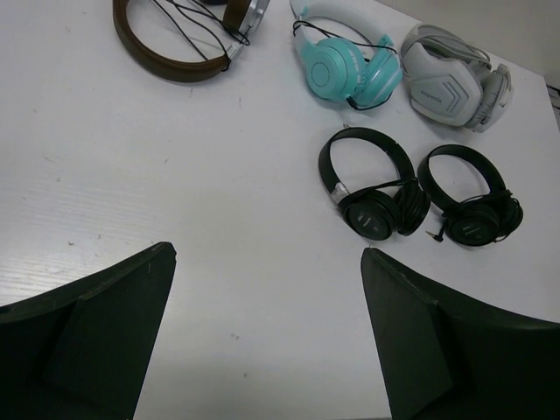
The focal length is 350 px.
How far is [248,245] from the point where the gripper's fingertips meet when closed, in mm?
255

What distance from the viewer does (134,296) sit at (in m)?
0.112

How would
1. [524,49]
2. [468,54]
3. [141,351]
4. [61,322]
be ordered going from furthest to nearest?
[524,49] → [468,54] → [141,351] → [61,322]

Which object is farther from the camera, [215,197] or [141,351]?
[215,197]

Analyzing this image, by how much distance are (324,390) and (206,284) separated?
0.178 m

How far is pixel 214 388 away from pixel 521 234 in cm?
57.1

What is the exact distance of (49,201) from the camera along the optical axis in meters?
0.336

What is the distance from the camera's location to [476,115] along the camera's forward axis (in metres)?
0.543

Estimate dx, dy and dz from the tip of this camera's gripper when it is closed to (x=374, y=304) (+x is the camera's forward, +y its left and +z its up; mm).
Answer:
(-20, -41, -18)

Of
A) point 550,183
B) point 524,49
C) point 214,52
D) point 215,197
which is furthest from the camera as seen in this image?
point 524,49

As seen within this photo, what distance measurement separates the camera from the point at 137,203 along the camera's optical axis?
368 millimetres

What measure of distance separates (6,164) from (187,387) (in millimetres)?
281

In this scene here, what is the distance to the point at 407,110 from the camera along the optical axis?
0.581 meters

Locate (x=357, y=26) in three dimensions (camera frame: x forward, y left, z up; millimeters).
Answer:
(582, -132, 319)

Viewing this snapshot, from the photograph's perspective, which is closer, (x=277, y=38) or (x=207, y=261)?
(x=207, y=261)

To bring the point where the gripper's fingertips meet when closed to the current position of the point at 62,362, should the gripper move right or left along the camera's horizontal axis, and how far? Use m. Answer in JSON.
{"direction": "left", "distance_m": 0.042}

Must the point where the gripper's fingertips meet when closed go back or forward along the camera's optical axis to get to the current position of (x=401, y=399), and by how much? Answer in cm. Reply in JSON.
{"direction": "back", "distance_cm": 4.9}

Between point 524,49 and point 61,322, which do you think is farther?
point 524,49

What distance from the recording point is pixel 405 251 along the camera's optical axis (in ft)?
1.597

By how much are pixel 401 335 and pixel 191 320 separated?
0.293 m

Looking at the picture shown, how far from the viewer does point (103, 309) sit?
93mm

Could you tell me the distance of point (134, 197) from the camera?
1.209ft

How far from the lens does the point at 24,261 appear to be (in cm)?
31.3

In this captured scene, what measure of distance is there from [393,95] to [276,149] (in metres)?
0.257

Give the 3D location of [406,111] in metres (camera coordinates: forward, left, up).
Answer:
(0.580, -0.214, 0.172)

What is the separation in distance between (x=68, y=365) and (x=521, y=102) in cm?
91.0

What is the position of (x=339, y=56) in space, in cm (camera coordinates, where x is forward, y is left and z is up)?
(45.4, -7.8, 20.8)
